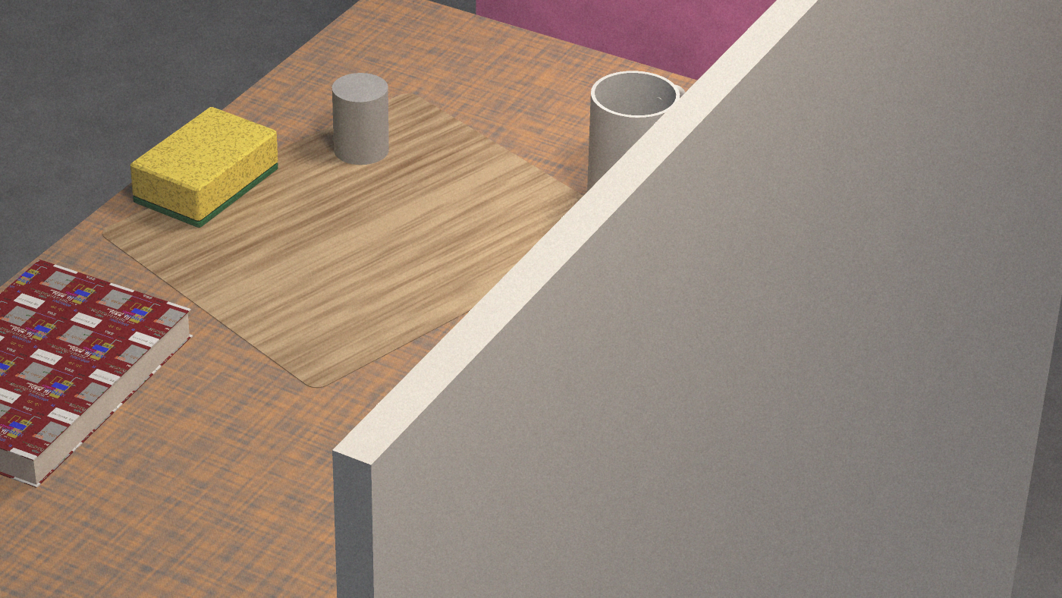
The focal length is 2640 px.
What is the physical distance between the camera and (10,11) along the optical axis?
3725mm

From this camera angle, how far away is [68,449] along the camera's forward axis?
191.4 cm

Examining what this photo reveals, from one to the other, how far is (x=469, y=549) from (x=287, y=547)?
0.585 m

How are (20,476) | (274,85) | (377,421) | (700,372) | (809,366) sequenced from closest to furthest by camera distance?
(377,421)
(700,372)
(809,366)
(20,476)
(274,85)

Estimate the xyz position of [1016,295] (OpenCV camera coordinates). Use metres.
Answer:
(0.394, -0.003, 2.143)

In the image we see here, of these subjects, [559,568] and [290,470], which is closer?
[559,568]

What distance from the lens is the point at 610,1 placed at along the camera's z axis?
262.5 centimetres

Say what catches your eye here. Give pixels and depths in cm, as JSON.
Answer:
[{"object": "sponge", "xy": [204, 167], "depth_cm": 215.7}, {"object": "book", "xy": [73, 361], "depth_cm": 196.3}]

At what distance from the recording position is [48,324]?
2000mm

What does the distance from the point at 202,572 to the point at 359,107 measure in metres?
0.526

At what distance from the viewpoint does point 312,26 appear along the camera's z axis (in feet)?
12.168

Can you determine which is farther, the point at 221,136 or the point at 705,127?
the point at 221,136

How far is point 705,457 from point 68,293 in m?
0.672

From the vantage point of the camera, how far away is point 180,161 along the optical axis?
2.163 meters

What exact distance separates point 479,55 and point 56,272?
1.651 ft

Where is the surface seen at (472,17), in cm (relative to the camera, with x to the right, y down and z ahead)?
(-5.4, -26.1, 244.3)

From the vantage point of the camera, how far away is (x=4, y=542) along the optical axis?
6.028 ft

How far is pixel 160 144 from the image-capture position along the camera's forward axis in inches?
85.95
